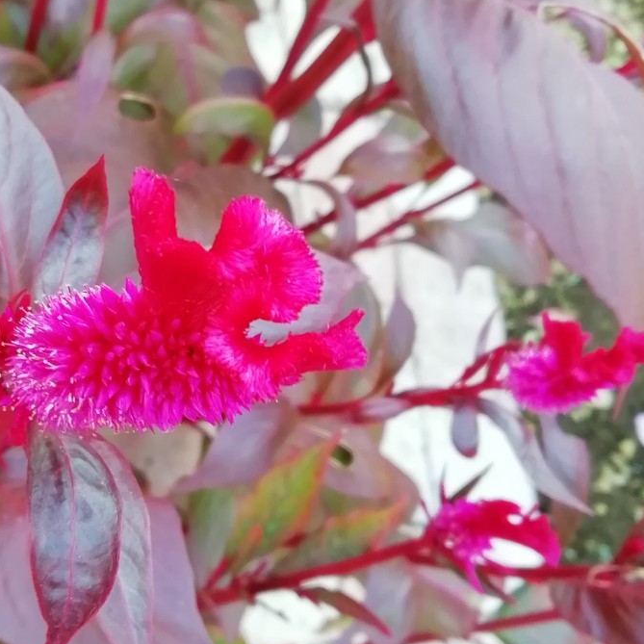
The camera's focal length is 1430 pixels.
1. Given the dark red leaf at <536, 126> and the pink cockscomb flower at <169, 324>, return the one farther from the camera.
The dark red leaf is the more distant one.
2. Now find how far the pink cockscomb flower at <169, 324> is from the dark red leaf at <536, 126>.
Roughly 12.9 centimetres.
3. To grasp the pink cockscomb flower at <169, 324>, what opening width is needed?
About 4.7 centimetres across.
